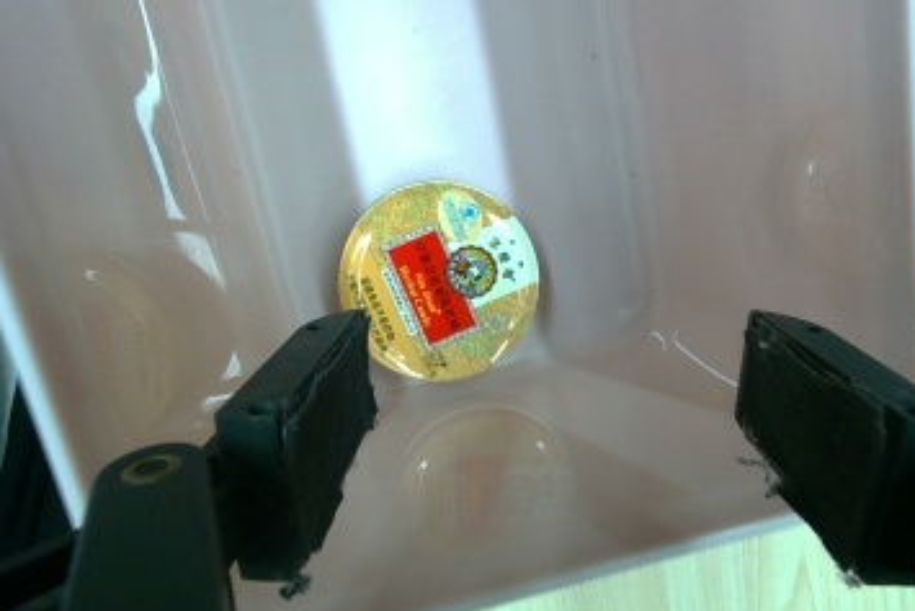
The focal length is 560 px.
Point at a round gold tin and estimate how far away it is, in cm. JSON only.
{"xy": [439, 279], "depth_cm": 19.2}
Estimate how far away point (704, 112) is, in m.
0.167
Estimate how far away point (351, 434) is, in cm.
9.0
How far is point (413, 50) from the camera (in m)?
0.202
